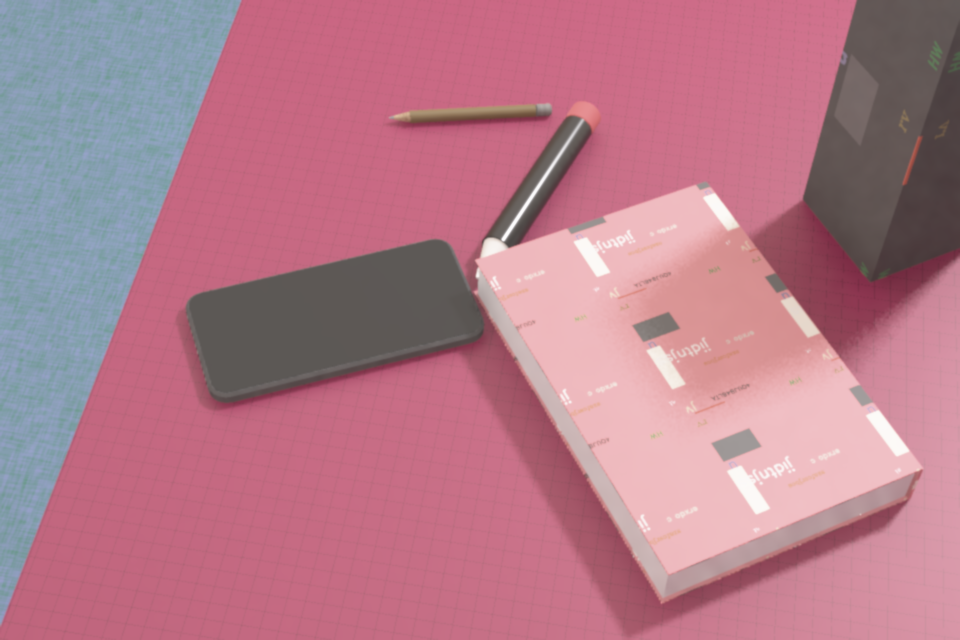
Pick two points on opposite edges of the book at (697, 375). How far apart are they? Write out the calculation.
True span ≈ 14.7 cm
Opposite edges: (571, 452), (804, 311)
Span in the image = √((804 - 571)² + (452 - 311)²) = 272 px
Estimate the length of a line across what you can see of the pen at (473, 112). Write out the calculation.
True span ≈ 9.7 cm
Opposite edges: (389, 117), (551, 109)
Span in the image = √((551 - 389)² + (117 - 109)²) = 162 px
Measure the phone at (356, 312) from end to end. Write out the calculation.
True span ≈ 15.0 cm
Opposite edges: (197, 351), (468, 285)
Span in the image = √((468 - 197)² + (351 - 285)²) = 279 px
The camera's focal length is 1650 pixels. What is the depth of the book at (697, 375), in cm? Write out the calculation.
Depth = focal length · true span / span in the image = 1650 · 14.7 / 272 = 89.2 cm
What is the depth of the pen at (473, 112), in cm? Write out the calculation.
Depth = focal length · true span / span in the image = 1650 · 9.7 / 162 = 98.8 cm
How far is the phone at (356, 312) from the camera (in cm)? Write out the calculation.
Depth = focal length · true span / span in the image = 1650 · 15.0 / 279 = 88.7 cm
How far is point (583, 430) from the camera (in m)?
0.821
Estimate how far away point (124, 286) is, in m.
1.791
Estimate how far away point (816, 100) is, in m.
1.014
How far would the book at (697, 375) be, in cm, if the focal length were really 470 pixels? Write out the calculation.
Depth = focal length · true span / span in the image = 470 · 14.7 / 272 = 25.4 cm
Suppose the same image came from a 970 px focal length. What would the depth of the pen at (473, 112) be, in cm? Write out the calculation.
Depth = focal length · true span / span in the image = 970 · 9.7 / 162 = 58.1 cm
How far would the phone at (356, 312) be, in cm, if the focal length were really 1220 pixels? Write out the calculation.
Depth = focal length · true span / span in the image = 1220 · 15.0 / 279 = 65.6 cm
